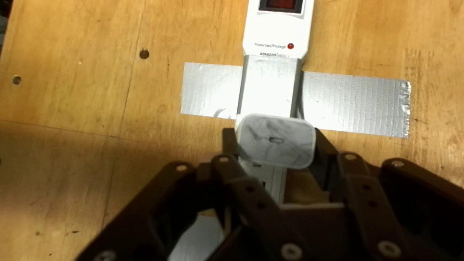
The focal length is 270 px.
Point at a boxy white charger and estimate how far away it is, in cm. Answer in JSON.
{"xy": [275, 149], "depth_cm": 15.2}
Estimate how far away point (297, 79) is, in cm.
20.4
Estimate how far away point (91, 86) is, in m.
0.255
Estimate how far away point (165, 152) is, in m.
0.239
